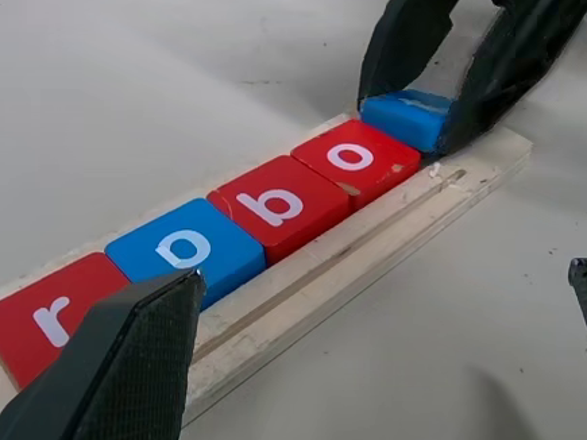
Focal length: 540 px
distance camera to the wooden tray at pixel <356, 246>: 150 millimeters.
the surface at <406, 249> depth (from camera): 150 millimeters.
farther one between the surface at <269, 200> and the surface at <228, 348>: The surface at <269, 200>.
